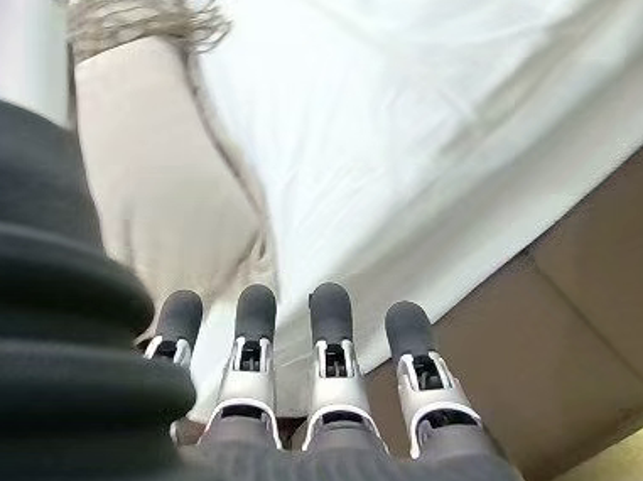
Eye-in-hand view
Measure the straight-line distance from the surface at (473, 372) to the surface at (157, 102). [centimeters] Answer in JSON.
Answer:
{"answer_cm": 54.6}
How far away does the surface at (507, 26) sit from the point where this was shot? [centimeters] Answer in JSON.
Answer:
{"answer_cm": 44.0}
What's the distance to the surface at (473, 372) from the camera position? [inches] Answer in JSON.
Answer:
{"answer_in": 22.1}
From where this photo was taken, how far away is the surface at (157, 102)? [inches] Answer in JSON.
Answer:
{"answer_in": 29.3}
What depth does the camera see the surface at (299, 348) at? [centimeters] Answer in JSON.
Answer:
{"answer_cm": 59.1}
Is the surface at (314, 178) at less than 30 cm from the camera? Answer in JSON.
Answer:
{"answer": false}
